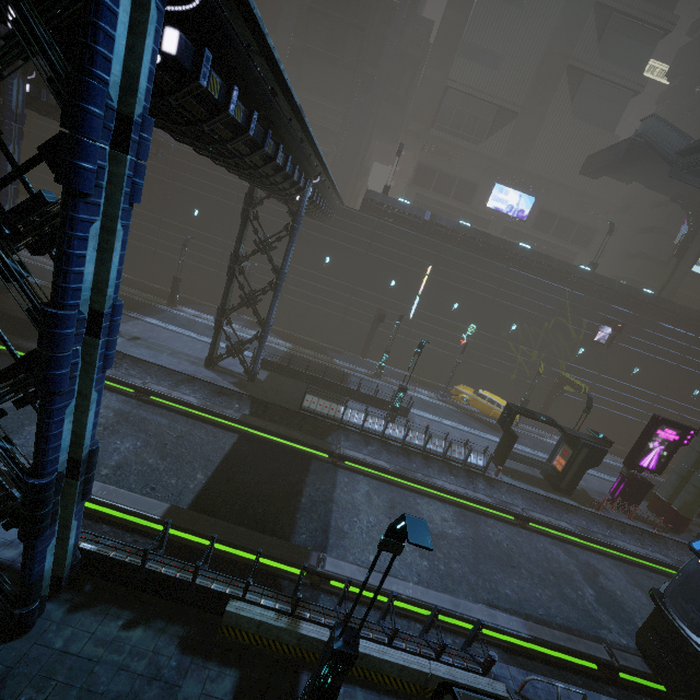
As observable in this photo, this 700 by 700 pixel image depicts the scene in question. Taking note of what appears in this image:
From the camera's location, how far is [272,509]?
43.8ft

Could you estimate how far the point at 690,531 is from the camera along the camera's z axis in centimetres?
2150

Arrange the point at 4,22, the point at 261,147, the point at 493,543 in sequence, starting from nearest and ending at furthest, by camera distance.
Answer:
the point at 4,22, the point at 261,147, the point at 493,543

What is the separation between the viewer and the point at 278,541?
11.2 meters

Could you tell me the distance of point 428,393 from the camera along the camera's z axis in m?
29.5

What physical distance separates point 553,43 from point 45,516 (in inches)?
2211

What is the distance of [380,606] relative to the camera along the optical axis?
35.8 feet

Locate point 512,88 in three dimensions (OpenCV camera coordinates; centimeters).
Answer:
(1843, -2973, 3972)

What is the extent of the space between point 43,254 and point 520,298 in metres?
32.2

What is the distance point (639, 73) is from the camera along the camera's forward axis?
39.3m

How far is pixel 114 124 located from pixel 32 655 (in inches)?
370

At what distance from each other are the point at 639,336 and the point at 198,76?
38.2 meters

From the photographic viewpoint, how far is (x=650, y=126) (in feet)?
85.1

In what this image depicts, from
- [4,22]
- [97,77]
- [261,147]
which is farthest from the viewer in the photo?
[261,147]

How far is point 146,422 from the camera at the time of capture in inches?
611

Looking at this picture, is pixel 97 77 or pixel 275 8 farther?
pixel 275 8

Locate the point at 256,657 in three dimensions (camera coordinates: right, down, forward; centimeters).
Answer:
(-207, 681, 774)

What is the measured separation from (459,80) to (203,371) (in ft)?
141

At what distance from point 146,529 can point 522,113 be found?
51.3 metres

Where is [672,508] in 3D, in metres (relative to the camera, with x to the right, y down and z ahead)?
(19.18, 9.41, 20.84)

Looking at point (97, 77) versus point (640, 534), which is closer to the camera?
point (97, 77)

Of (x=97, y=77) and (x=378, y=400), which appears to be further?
(x=378, y=400)

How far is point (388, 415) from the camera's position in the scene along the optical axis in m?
21.1
